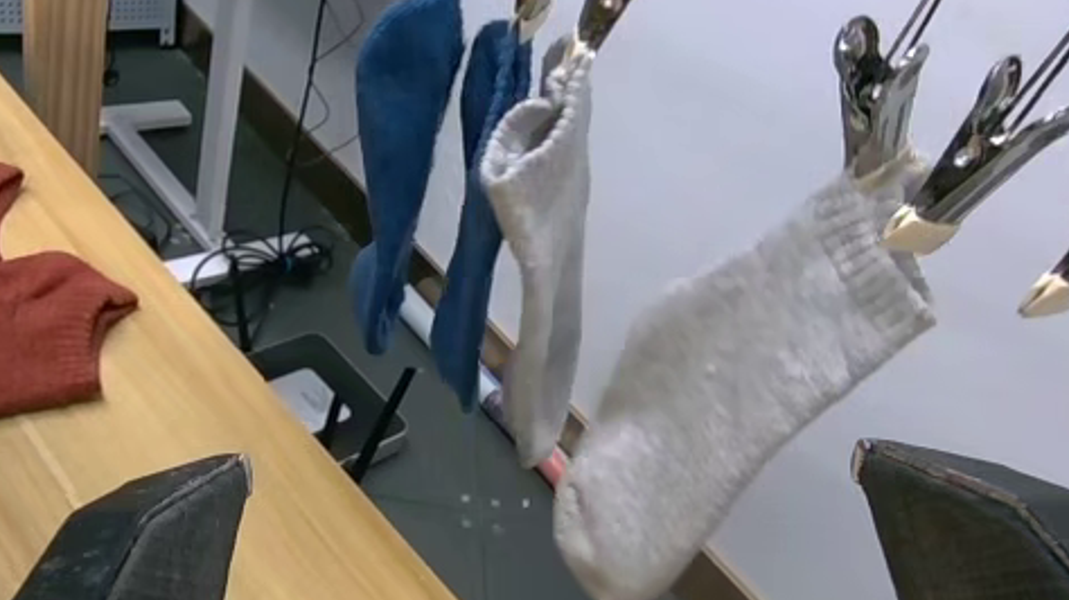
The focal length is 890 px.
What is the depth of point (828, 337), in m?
0.269
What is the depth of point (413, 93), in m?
0.361
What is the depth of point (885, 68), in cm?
23.2
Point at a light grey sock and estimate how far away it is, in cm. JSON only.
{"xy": [758, 341], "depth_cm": 28.1}
